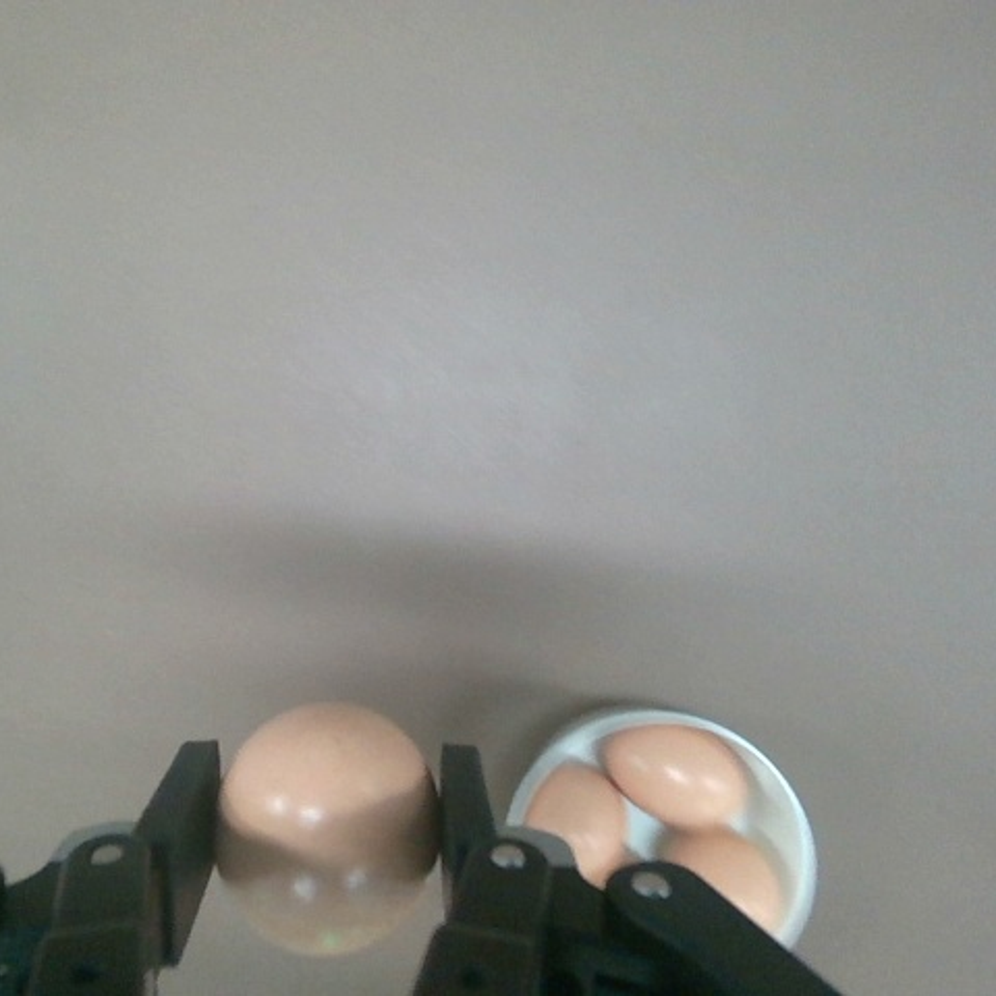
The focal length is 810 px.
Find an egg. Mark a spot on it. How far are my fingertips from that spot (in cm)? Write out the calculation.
Where the fingertips would meet: pixel (334, 793), depth ≈ 16.4 cm
Egg: pixel (326, 822), depth ≈ 13.5 cm
Forward = object depth - fingertip depth = 13.5 - 16.4 = -2.9 cm
Right of the fingertips ≈ 0.1 cm
Down from the fingertips ≈ -0.5 cm
Total distance = √(forward² + right² + down²) = √((-2.9)² + 0.1² + (-0.5)²) = 2.9 cm
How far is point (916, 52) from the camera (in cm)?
33.9
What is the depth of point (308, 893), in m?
0.134
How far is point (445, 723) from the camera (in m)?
0.372
